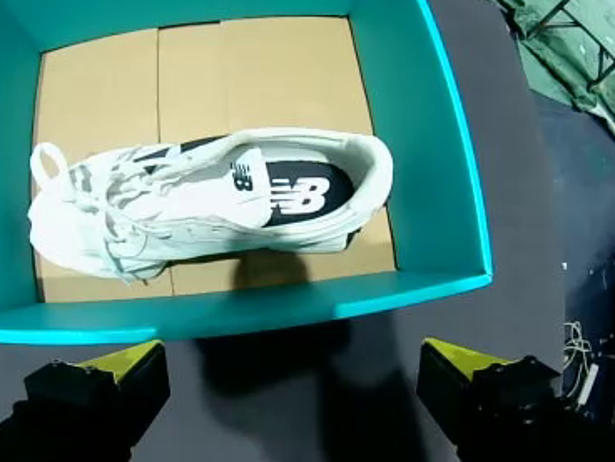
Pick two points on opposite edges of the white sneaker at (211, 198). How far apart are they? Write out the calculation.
Physical size ≈ 7.2 cm
Endpoints: (207, 141), (215, 253)
Size in pixels = √((215 − 207)² + (253 − 141)²) = 112 px
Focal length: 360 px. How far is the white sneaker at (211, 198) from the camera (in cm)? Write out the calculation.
Distance = focal length × physical size / size in pixels = 360 × 7.2 / 112 = 23.1 cm
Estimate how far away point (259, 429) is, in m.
0.30
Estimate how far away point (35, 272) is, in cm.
27.7
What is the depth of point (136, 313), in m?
0.21
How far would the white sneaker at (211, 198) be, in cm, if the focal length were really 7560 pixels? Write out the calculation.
Distance = focal length × physical size / size in pixels = 7560 × 7.2 / 112 = 486.0 cm
